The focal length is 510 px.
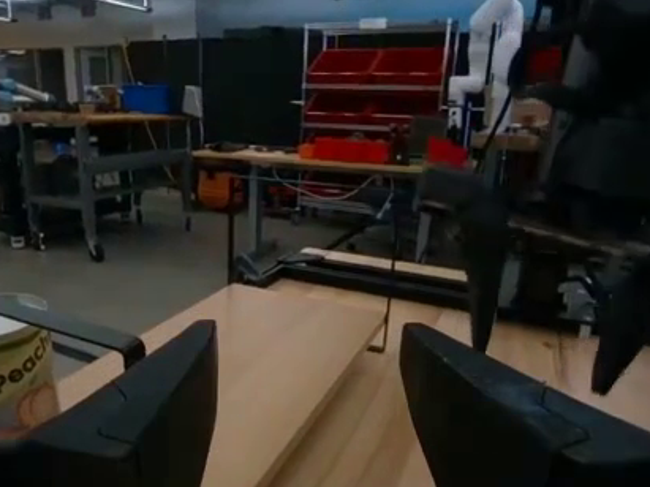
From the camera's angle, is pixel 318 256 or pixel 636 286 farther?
pixel 318 256

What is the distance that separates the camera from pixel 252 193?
3332 millimetres

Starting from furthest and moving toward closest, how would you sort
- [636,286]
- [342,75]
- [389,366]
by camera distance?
[342,75] → [389,366] → [636,286]

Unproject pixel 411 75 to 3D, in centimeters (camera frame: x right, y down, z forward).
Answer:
(56.9, -112.1, 352.2)

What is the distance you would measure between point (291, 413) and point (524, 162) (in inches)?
84.34

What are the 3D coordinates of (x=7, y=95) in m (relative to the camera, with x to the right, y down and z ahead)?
(-2.339, -1.094, 3.569)

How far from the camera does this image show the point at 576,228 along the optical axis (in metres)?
0.284

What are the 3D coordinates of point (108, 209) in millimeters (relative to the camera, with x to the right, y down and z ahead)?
(-1693, -267, 3857)

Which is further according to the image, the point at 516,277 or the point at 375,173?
the point at 375,173

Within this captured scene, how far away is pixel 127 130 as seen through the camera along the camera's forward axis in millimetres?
3664

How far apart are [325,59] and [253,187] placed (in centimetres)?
108.5

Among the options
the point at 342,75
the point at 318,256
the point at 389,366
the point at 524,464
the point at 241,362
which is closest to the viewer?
the point at 524,464

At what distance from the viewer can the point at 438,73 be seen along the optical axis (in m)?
3.491

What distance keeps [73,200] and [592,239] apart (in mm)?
3632

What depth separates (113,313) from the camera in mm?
2409

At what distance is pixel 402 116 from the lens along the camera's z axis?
139.08 inches

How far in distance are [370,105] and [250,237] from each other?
4.062 feet

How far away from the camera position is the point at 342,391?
1.601 ft

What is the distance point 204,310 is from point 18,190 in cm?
368.0

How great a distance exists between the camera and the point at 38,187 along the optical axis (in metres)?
3.499

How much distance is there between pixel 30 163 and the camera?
3.418m

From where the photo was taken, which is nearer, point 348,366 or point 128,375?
point 128,375

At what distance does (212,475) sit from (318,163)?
268.0 centimetres
